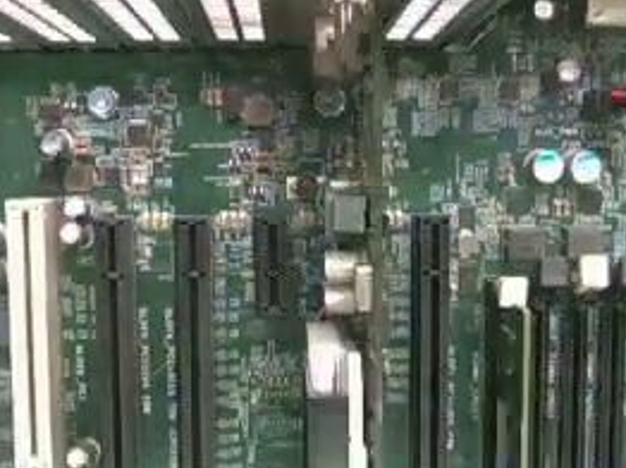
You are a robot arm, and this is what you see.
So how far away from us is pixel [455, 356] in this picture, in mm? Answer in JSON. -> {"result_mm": 249}
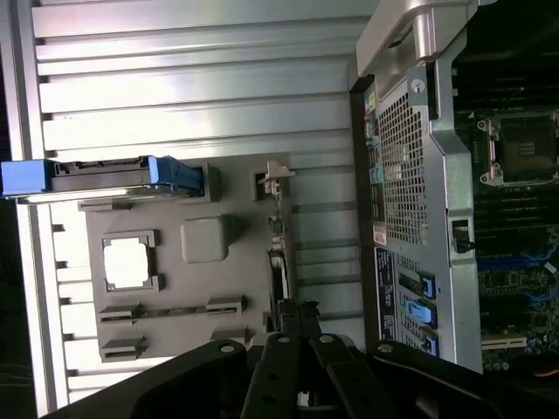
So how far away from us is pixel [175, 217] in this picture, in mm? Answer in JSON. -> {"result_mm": 365}
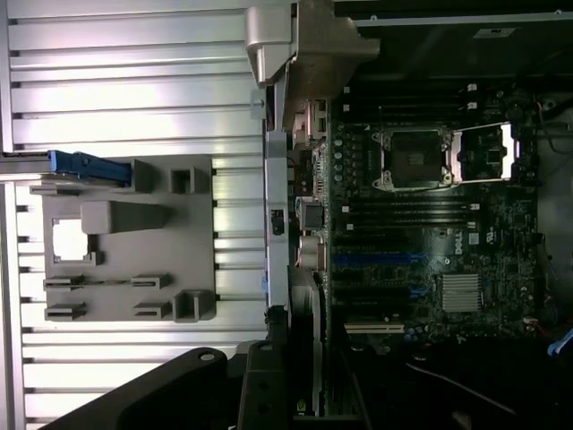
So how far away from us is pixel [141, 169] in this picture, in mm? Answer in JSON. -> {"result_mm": 419}
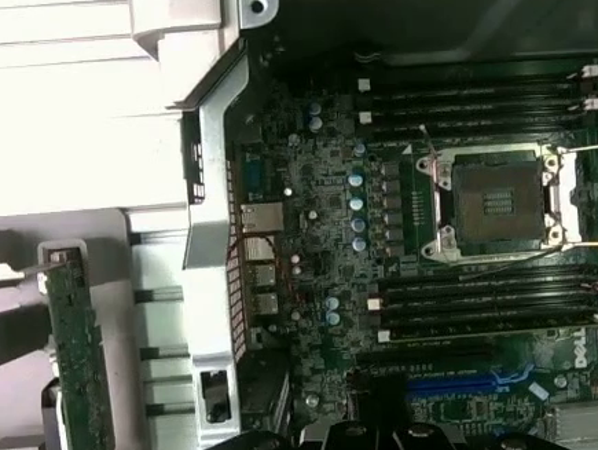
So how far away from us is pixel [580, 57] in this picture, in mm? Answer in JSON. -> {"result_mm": 334}
